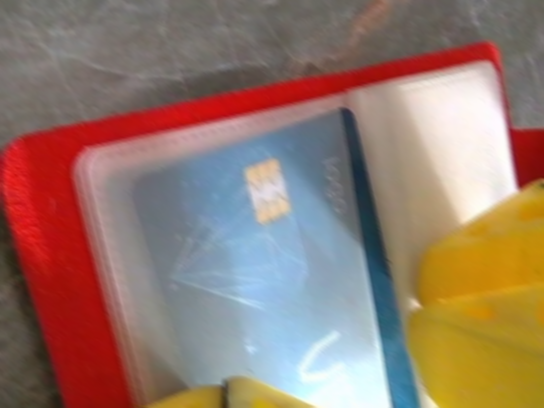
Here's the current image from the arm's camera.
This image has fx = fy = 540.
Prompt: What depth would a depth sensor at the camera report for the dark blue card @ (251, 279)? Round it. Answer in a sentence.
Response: The depth is 10 cm.

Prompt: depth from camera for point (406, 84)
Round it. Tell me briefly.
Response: About 13 cm from the camera.

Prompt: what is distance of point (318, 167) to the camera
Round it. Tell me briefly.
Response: Looks like 11 cm.

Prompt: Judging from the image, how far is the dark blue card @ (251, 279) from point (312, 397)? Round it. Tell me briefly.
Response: Best guess: 3 cm.

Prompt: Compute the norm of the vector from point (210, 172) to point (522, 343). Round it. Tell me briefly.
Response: Estimated: 6 cm.

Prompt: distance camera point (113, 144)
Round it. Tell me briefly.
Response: Looks like 9 cm.

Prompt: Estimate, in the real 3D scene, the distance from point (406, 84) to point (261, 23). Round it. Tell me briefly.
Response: Estimated: 4 cm.

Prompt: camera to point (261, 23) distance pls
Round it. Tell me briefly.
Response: 12 cm from the camera.

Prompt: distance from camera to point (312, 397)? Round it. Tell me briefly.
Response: Roughly 11 cm.

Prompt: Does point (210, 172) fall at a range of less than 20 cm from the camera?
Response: Yes

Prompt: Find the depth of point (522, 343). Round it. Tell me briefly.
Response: Maybe 8 cm.

